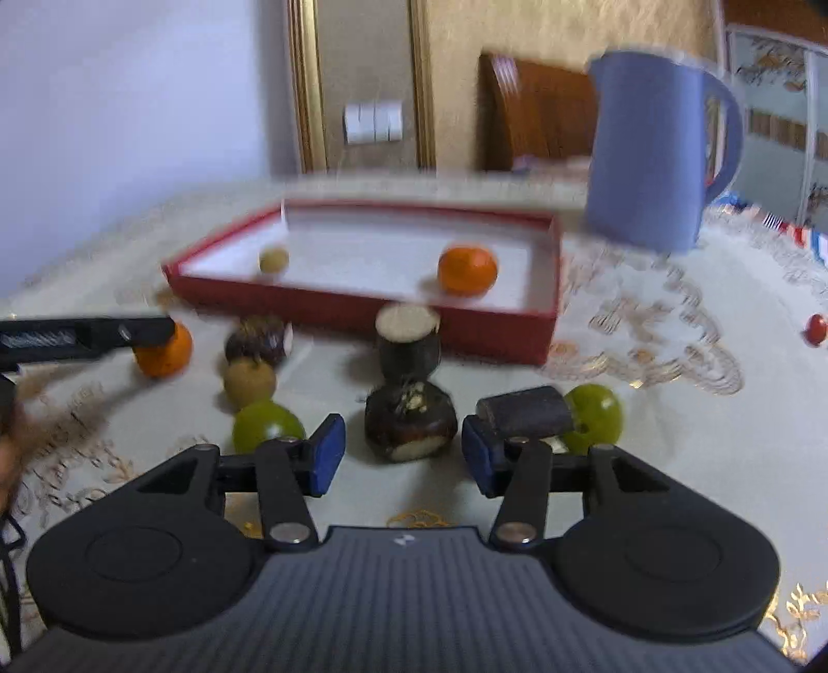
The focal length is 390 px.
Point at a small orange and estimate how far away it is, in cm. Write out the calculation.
Pixel: (467, 269)
Opposite edges: (438, 271), (497, 271)
Size in pixels = 497 - 438 = 59 px
Real size ~ 4.3 cm
Distance = focal length * real size / size in pixels = 390 * 4.3 / 59 = 28.4 cm
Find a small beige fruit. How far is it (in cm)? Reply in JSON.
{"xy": [248, 379], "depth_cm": 18.9}
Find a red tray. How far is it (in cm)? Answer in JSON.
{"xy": [357, 255], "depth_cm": 36.1}
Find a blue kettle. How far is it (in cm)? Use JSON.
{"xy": [648, 197], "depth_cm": 33.5}
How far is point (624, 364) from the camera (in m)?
0.21
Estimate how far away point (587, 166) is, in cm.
115.3
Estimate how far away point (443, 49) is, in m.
0.99
